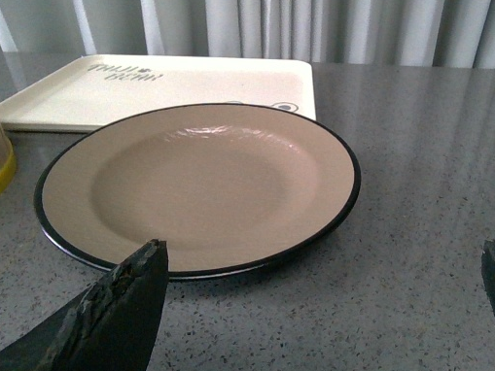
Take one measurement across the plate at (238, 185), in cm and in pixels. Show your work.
True size ≈ 21.1 cm
Opposite edges: (35, 207), (360, 175)
Apparent size = √((360 - 35)² + (207 - 175)²) = 327 px
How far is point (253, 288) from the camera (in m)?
0.250
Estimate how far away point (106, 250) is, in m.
0.211
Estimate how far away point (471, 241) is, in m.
0.295
